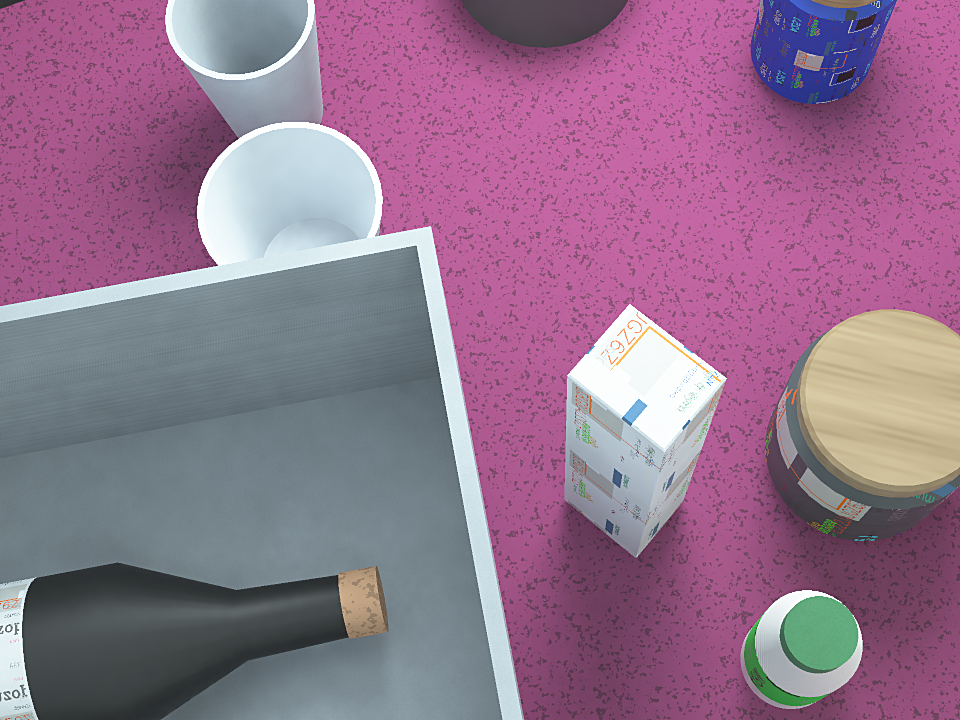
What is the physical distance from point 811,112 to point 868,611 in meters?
0.261

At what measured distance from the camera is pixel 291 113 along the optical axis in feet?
2.462

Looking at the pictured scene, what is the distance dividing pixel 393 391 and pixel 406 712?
15.6 centimetres

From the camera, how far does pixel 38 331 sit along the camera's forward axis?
0.602 meters

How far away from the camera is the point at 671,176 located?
2.554 ft

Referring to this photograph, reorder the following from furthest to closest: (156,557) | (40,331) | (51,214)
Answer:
(51,214) > (156,557) > (40,331)

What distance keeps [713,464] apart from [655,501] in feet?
0.399

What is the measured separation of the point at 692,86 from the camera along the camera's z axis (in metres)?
0.794

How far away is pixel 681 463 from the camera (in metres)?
0.601

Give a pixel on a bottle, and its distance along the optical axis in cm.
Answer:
[801, 650], 60.9 cm

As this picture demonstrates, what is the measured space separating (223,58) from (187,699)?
1.064 ft

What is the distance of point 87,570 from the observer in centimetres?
66.8

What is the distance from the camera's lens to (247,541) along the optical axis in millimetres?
725

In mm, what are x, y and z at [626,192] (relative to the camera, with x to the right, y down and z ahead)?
(76, -87, 777)

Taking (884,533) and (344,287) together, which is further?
(884,533)

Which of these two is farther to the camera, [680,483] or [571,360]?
[571,360]

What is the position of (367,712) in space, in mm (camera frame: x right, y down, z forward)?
(-52, 164, 697)

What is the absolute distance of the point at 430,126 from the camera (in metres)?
0.794
